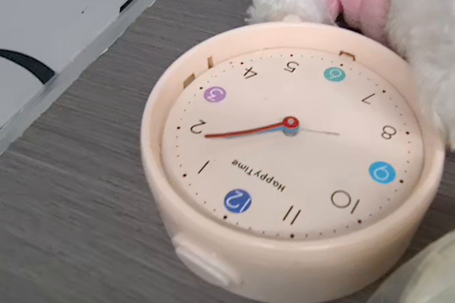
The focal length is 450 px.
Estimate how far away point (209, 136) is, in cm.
18.0
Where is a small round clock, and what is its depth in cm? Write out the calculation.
Position in the image: (292, 145)
Edge pixels: (239, 28), (348, 293)
Apparent size = sqrt((348 - 239)^2 + (293 - 28)^2) = 287 px
True size ≈ 12.0 cm
Depth = focal length * true size / apparent size = 450 * 12.0 / 287 = 18.8 cm
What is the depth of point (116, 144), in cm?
22.0
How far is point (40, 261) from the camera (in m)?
0.18
